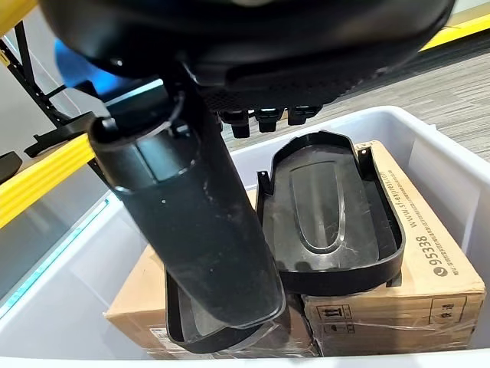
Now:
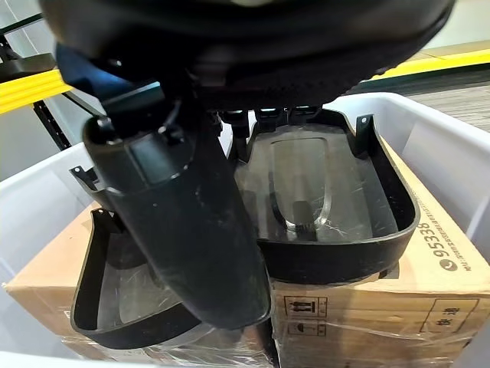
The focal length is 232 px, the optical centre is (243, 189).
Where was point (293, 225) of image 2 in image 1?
[317, 249]
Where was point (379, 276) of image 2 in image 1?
[386, 285]
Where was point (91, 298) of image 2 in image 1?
[175, 318]
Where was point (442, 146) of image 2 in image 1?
[439, 161]
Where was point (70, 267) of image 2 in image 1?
[150, 294]
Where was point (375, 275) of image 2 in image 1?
[382, 285]
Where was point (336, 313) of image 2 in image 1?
[358, 315]
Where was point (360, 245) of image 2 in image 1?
[363, 268]
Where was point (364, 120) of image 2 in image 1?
[363, 152]
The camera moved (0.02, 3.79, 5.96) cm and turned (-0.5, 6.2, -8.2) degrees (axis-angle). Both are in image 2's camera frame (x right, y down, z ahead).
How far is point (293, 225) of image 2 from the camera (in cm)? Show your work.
Same point in image 1: (317, 249)
Lens distortion: small
With the camera's turn undone = (317, 249) rotated by (0.5, -6.2, 8.2) degrees = (281, 253)
Disparity in y = 253 - 225 = 28 px
Pixels from centre = 253 - 189 = 64 px
Depth = (focal length × move down - pixels from centre × move ahead) / disparity = (232 × 3.79 - 64 × 5.96) / 28 = (879.28 - 381.44) / 28 = 497.84 / 28 = 17.8 cm
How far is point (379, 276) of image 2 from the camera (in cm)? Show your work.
Same point in image 1: (386, 285)
Lens distortion: small
With the camera's turn undone = (386, 285) rotated by (0.5, -6.2, 8.2) degrees = (339, 294)
Disparity in x = 339 - 379 = -40 px
Pixels from centre = 339 - 243 = 96 px
Depth = (focal length × move right - pixels from centre × move ahead) / disparity = (232 × 0.02 - 96 × 5.96) / (-40) = (4.64 - 572.16) / (-40) = -567.52 / (-40) = 14.2 cm
